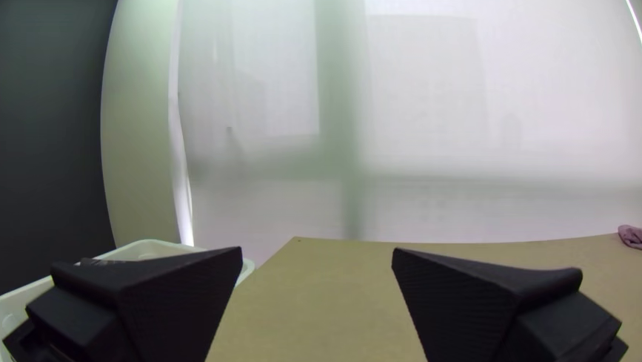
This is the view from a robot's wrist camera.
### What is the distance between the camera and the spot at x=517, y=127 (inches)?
19.5in.

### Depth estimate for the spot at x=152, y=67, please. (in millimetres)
701mm.

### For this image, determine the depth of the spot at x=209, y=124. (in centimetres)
68.8cm.

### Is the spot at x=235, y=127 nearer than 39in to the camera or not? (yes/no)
Yes.

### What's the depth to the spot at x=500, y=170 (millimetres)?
526mm.

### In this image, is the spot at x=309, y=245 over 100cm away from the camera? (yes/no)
No.

